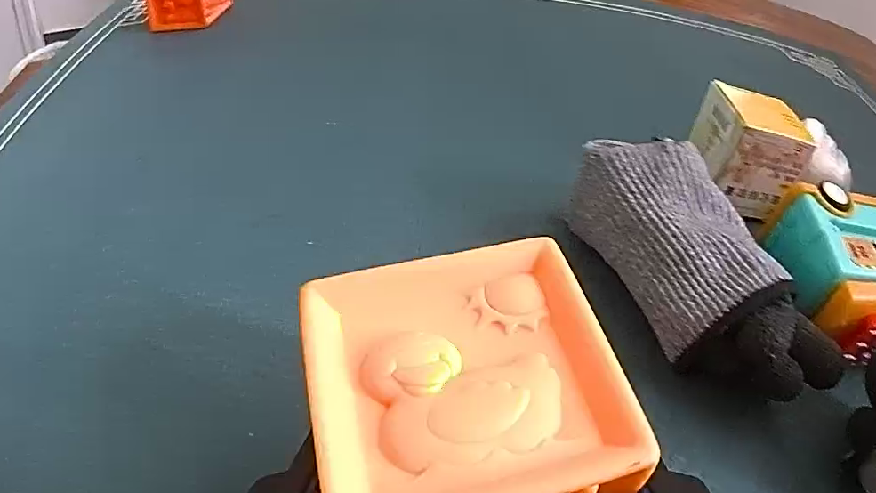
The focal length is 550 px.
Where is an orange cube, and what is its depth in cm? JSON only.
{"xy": [481, 433], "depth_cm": 8.9}
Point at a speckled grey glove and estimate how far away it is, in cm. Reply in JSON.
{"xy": [645, 205], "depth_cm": 18.5}
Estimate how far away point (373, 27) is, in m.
0.360
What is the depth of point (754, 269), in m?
0.169
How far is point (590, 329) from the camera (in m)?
0.101
